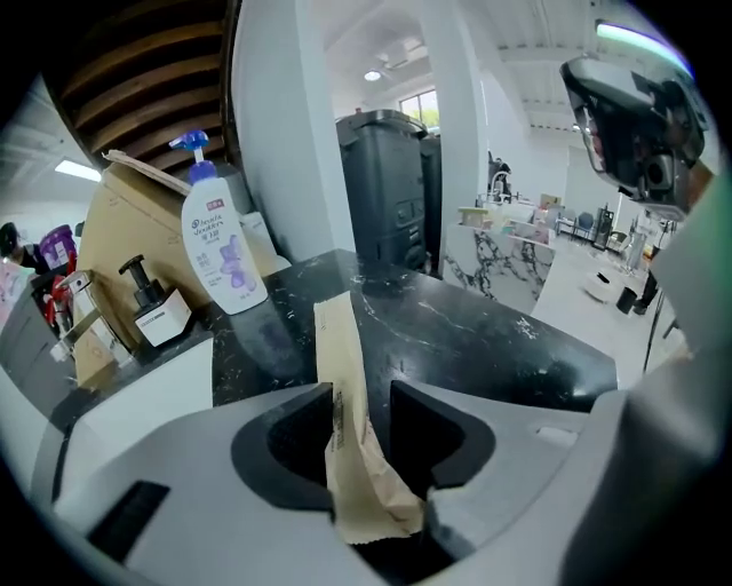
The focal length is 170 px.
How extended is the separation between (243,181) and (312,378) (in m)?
1.519

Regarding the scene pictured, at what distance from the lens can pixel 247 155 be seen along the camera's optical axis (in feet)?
4.055

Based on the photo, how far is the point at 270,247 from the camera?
85.3 centimetres

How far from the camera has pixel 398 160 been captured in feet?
2.467

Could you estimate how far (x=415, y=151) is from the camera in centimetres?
82.1

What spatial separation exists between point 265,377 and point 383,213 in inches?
33.26

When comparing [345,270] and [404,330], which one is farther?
[345,270]

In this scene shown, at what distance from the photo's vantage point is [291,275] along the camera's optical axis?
1.047 feet

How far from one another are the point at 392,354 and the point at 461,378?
0.194ft

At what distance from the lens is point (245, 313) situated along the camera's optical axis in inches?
8.86

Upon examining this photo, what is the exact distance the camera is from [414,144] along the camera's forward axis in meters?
0.794

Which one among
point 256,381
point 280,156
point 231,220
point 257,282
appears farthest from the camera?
point 280,156

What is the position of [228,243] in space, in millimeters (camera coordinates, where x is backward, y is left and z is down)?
(-184, 179, -66)

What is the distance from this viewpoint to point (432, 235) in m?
1.330

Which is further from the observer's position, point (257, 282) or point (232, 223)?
point (257, 282)

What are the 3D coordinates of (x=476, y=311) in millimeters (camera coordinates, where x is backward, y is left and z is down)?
(-173, -122, 20)

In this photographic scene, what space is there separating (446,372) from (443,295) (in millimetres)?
109

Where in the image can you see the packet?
(340, 367)
